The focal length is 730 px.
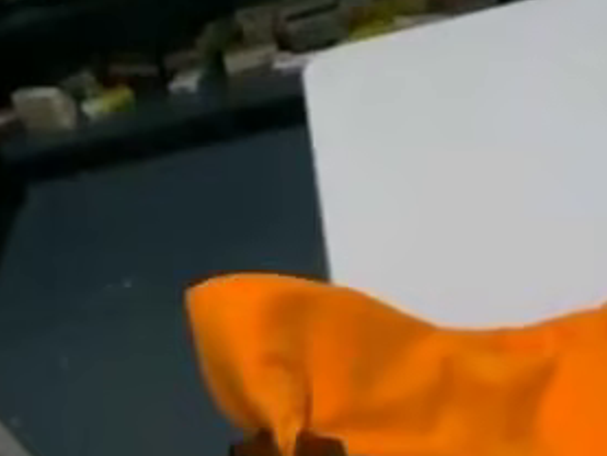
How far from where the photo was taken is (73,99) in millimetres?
1913

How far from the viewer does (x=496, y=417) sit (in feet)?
0.882

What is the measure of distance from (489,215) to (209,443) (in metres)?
0.998

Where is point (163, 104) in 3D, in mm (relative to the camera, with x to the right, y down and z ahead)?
(-371, -322, 1898)

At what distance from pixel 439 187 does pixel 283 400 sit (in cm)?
25.3

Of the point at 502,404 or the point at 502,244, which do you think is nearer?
the point at 502,404

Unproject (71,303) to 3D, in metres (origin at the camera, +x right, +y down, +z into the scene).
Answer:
(-0.543, 0.176, 1.639)

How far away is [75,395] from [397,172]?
1.159 meters

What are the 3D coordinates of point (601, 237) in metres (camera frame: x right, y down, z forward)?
(0.161, 0.006, 0.408)

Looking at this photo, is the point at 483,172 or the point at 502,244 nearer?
the point at 502,244

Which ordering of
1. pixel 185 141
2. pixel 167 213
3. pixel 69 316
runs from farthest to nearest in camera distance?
pixel 185 141 → pixel 167 213 → pixel 69 316

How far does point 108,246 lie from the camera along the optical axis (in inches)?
68.86

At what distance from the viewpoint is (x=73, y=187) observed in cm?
196.2

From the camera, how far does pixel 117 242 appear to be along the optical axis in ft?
5.763

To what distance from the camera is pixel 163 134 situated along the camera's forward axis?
79.98 inches

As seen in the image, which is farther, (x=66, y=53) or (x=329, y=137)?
(x=66, y=53)

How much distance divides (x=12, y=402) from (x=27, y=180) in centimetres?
77.9

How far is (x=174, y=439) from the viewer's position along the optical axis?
132.1 centimetres

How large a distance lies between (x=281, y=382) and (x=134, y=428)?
1200 mm

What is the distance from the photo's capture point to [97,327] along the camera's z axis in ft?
5.129

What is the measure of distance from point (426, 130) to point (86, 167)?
5.478 feet

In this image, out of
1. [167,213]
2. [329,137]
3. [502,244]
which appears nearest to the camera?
[502,244]

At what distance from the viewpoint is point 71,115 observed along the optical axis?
1.901 m
